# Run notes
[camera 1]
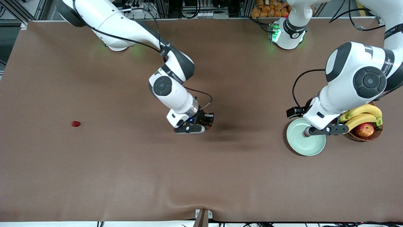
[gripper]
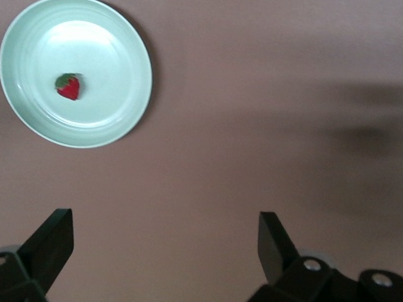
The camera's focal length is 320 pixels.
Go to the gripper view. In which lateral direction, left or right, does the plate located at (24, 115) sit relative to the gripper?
Left.

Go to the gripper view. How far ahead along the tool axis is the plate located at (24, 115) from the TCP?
26.3 centimeters.

